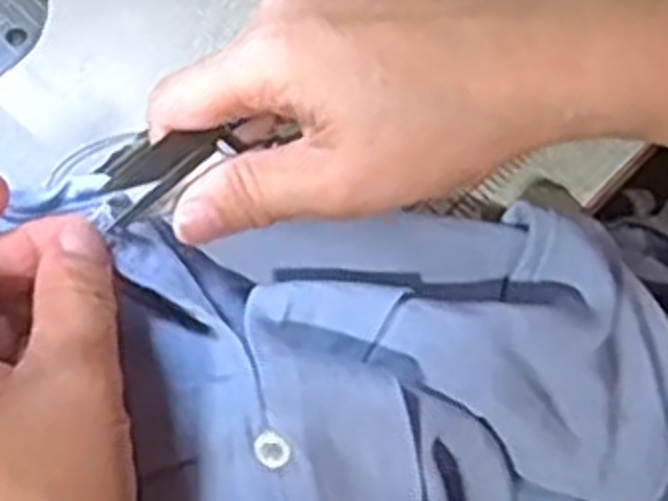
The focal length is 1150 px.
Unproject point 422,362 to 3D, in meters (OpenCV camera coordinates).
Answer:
(0.024, 0.031, 0.335)

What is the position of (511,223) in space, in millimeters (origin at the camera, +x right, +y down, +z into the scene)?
(54, -9, 364)

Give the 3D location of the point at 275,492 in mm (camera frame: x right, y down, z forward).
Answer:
(-16, 65, 320)

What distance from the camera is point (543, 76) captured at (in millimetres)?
299

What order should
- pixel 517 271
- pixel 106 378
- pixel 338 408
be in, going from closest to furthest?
pixel 106 378 < pixel 338 408 < pixel 517 271

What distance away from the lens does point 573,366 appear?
1.193 feet

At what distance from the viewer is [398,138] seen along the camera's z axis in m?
0.299

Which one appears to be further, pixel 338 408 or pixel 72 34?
pixel 72 34

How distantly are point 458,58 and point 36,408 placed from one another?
13.7cm

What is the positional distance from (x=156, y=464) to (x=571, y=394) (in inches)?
5.23

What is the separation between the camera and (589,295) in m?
0.366

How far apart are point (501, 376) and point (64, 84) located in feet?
0.563

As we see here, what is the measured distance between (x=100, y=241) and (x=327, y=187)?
2.59 inches

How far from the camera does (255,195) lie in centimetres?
31.7

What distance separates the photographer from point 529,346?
35.1cm

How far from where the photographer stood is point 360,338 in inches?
13.13

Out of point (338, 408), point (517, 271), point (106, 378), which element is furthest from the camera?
point (517, 271)

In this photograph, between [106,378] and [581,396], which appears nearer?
[106,378]

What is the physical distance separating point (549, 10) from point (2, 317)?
0.170 metres

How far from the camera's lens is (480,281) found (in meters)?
0.357

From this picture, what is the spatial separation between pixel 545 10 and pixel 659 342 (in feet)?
0.553

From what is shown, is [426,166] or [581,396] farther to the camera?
[581,396]

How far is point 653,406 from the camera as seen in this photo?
43.1cm
